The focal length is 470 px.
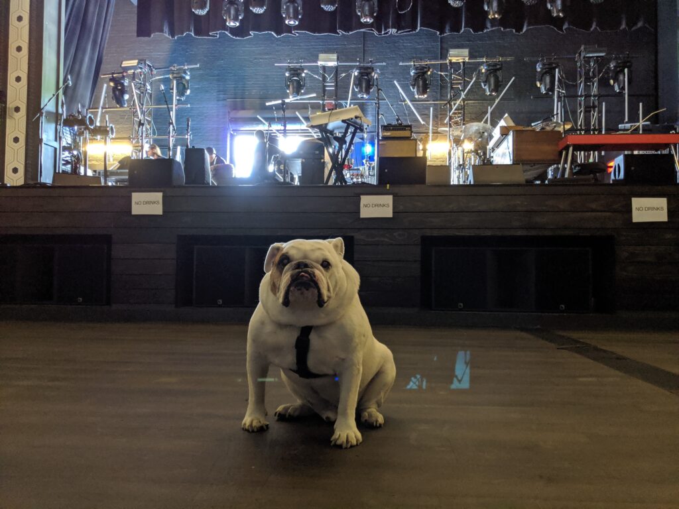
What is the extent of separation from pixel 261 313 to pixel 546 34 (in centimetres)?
814

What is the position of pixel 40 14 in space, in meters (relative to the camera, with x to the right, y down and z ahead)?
(-2.86, -2.29, 4.46)

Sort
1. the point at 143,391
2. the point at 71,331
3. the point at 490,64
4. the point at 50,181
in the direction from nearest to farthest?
1. the point at 143,391
2. the point at 71,331
3. the point at 50,181
4. the point at 490,64

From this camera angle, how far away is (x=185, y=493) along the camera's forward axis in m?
0.77

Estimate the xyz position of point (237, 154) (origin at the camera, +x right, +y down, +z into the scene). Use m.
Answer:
(-1.73, -1.68, 7.85)

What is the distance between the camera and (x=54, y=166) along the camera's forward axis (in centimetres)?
471

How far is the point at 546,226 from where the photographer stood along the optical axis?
2885mm

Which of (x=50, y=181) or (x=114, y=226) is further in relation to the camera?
(x=50, y=181)

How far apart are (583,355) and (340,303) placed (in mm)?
1540

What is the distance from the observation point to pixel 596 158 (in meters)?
6.54

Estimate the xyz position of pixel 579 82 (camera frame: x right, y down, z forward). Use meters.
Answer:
(3.24, -2.33, 6.30)

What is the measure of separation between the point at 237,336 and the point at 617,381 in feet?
5.70

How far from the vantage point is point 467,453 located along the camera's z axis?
0.96 metres

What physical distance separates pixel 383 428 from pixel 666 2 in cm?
785

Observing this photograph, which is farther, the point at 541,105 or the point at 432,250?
the point at 541,105

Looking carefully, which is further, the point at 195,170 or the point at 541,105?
the point at 541,105

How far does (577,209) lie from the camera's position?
9.40ft

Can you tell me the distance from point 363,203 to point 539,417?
1945mm

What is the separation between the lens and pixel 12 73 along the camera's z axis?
174 inches

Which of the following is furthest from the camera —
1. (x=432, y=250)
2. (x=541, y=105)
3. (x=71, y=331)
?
(x=541, y=105)

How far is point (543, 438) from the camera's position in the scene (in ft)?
3.45

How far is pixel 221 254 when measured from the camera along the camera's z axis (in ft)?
10.2

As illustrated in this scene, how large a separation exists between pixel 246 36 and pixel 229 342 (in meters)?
4.46
